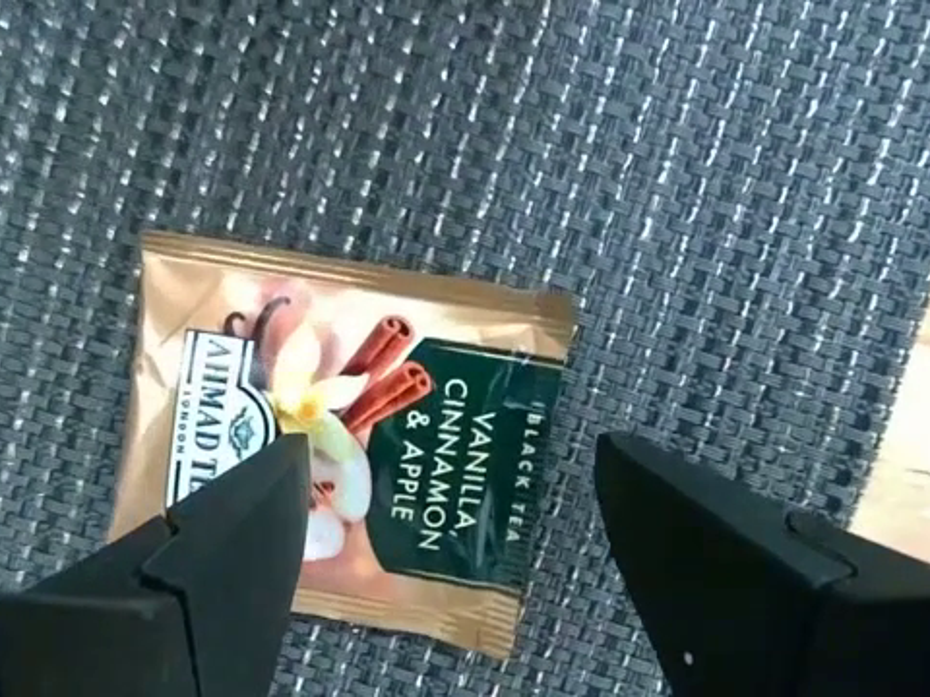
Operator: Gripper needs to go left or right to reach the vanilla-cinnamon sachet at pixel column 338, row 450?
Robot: That's left.
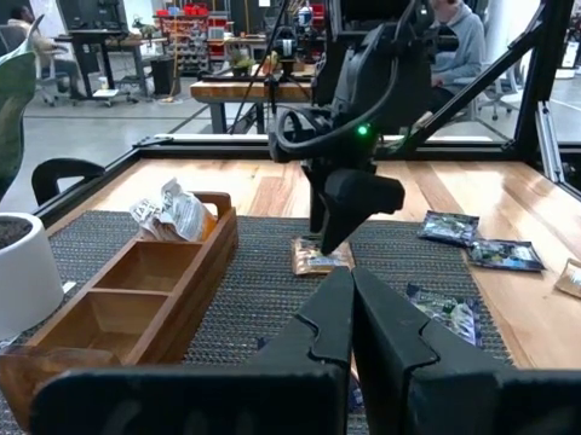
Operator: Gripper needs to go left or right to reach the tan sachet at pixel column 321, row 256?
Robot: That's left.
